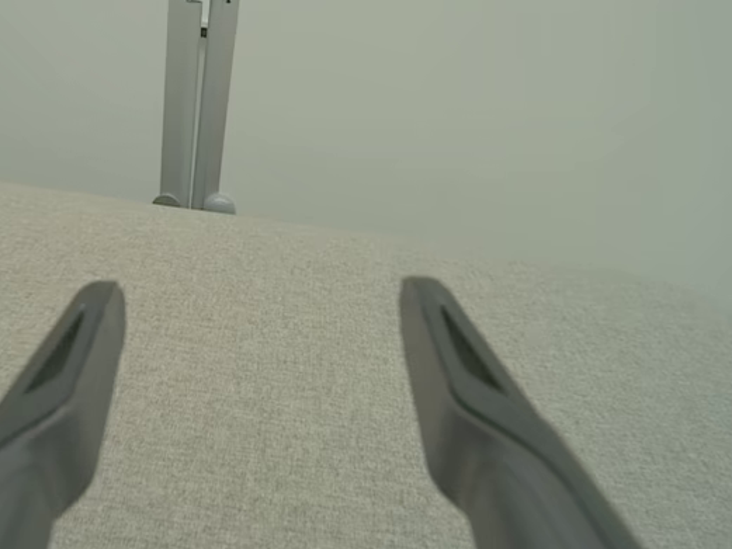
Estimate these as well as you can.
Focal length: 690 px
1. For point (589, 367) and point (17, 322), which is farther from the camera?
point (589, 367)
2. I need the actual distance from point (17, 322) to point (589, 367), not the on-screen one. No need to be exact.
305 millimeters
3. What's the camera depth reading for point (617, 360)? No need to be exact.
423 millimeters
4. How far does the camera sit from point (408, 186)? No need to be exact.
841 millimeters
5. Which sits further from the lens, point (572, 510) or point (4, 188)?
point (4, 188)
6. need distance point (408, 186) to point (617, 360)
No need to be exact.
454 millimeters
